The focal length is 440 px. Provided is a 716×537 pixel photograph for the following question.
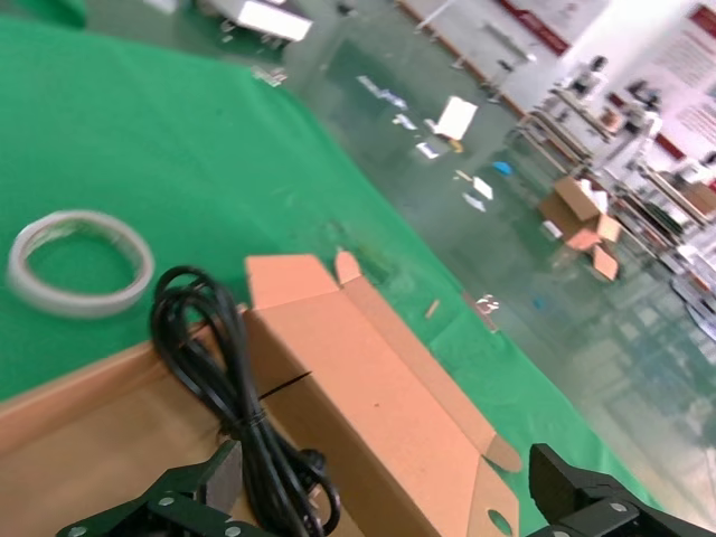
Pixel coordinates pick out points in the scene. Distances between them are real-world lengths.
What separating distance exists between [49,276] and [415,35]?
6619mm

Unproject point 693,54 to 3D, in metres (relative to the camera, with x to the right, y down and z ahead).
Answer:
(3.953, -2.581, 5.154)

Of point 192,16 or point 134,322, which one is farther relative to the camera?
point 192,16

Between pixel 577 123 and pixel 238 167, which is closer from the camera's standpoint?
pixel 238 167

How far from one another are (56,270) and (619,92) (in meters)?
6.733

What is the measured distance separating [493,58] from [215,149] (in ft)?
21.188

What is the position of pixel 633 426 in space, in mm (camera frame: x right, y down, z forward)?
(1629, 927, 2585)

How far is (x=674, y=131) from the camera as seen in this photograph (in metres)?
5.419

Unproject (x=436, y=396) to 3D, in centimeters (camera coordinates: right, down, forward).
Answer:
(8.1, 13.3, 46.5)

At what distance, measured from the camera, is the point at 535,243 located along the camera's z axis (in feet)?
11.757

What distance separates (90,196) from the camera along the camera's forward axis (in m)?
0.376

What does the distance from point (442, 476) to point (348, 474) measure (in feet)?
0.292

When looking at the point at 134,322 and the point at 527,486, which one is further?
the point at 527,486

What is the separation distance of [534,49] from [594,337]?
4437mm

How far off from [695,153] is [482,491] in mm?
6646

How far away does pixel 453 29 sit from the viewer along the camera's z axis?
6.085 metres

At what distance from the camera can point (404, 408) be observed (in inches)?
15.71

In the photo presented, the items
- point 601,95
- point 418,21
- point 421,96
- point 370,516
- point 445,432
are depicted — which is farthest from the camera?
point 418,21

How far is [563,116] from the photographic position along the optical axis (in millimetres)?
5720

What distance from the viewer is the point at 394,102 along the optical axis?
381.1 centimetres

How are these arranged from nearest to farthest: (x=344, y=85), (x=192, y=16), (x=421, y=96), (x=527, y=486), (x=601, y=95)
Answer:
(x=527, y=486) → (x=192, y=16) → (x=344, y=85) → (x=421, y=96) → (x=601, y=95)

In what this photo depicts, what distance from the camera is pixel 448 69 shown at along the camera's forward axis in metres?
5.749

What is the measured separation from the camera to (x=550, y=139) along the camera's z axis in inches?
225.89
